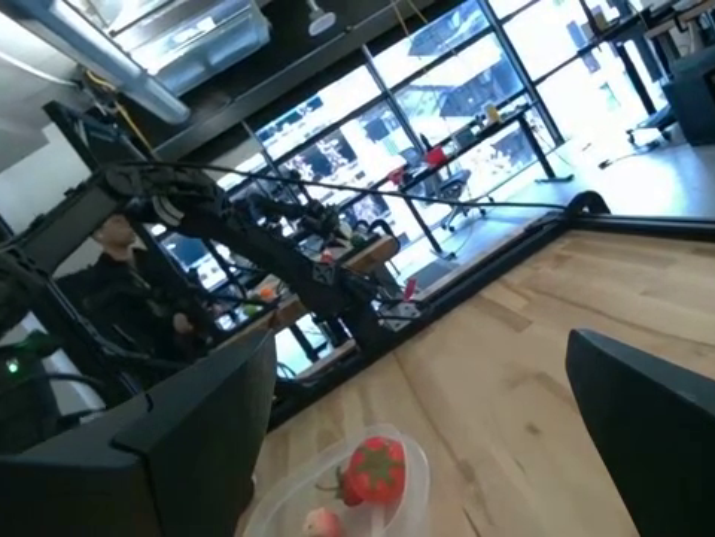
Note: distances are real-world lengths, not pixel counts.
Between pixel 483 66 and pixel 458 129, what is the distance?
0.556m

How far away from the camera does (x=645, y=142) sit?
3611mm

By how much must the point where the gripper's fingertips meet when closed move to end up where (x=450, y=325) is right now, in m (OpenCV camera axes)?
(0.119, 0.066, 0.596)

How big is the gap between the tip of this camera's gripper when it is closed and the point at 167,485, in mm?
62

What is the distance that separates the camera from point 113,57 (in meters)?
2.724

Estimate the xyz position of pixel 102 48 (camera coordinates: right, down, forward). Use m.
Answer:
(-1.326, -1.146, 2.596)

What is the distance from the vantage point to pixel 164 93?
11.397ft

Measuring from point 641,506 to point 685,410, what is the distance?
0.023 m

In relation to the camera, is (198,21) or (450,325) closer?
(450,325)

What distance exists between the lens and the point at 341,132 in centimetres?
410.4

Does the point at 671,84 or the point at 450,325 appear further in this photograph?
the point at 671,84

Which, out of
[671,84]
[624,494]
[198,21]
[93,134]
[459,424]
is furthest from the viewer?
[198,21]

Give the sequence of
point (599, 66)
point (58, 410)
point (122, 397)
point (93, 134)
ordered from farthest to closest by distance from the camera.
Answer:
1. point (599, 66)
2. point (93, 134)
3. point (122, 397)
4. point (58, 410)

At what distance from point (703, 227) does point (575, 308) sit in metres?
0.158

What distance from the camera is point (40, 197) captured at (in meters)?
3.482

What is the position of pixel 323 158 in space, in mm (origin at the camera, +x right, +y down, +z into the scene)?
(-276, -930, 4144)

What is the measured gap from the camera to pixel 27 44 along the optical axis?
3009 mm

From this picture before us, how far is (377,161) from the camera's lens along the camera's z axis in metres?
4.131

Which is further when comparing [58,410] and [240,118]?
[240,118]

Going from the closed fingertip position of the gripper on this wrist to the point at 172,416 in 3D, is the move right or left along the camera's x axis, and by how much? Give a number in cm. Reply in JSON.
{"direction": "left", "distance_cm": 4.3}

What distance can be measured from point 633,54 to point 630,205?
141.3cm

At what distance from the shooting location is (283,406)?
76.2cm

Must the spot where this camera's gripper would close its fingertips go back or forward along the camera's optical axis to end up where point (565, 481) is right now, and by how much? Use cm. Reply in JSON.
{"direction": "forward", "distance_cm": 22.4}

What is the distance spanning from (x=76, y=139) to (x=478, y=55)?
324.1cm

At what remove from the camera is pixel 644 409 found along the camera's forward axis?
7.8cm

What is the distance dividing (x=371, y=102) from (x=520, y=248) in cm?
356.2

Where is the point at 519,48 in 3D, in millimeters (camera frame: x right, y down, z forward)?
(1359, -1845, 3962)
